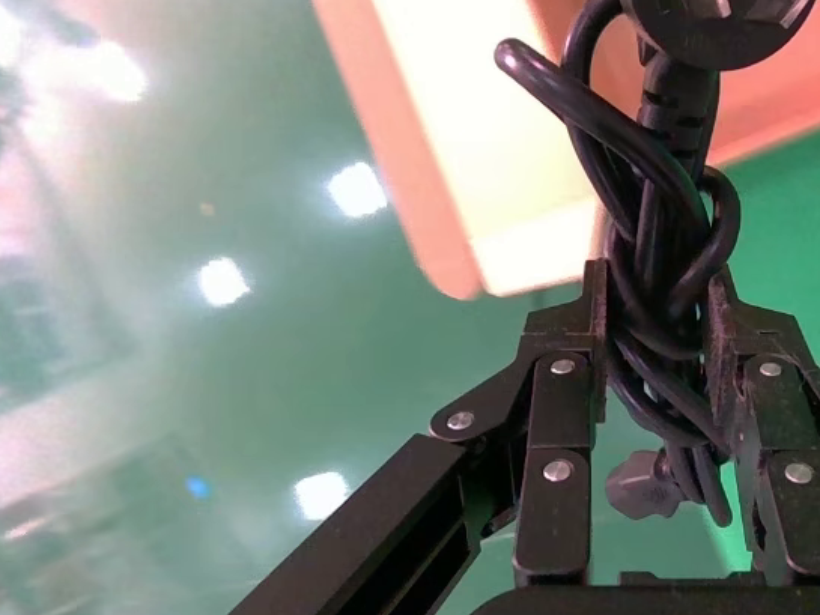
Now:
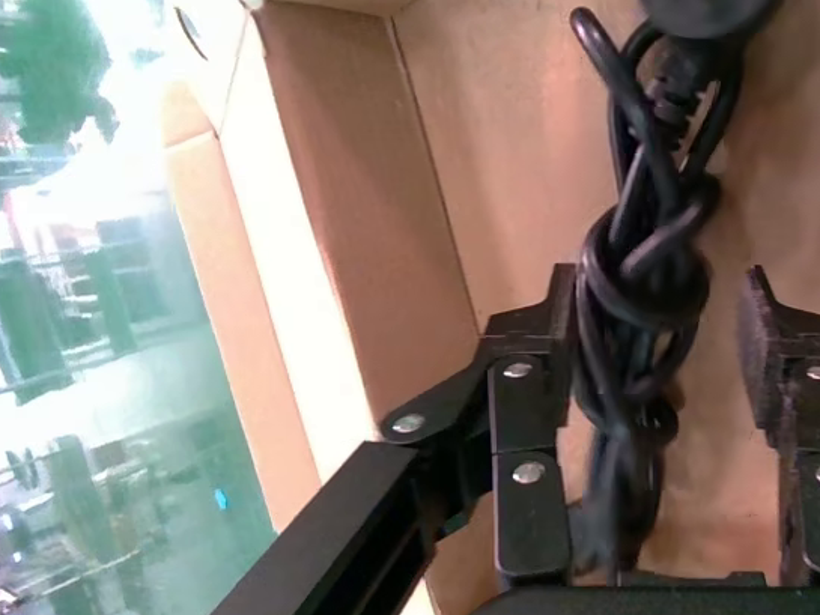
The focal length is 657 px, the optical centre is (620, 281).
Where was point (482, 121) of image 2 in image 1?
out of view
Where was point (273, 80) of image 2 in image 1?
out of view
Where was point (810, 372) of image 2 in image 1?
on the gripper
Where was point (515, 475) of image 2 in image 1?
on the gripper
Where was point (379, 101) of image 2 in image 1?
out of view
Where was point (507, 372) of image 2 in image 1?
on the gripper
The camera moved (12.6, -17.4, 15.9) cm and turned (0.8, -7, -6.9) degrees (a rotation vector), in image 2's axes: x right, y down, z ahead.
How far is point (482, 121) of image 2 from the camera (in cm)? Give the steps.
Match in image 1: out of view, so can't triangulate
Depth ≈ 23.4 cm
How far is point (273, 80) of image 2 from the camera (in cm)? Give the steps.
Match in image 1: out of view, so can't triangulate
Depth ≈ 22.3 cm
